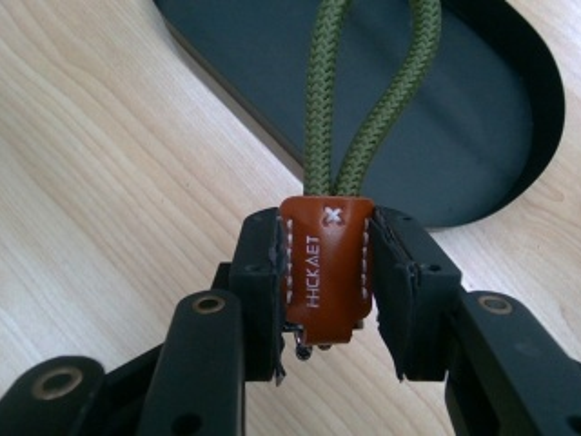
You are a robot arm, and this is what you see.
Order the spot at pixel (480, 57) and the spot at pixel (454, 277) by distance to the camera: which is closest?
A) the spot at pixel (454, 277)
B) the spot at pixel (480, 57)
A

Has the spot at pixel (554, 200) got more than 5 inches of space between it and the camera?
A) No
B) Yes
B

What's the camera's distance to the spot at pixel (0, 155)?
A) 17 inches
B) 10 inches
B

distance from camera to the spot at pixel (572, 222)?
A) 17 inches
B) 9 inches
B

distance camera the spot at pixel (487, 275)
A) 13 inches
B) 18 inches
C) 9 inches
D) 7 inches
C

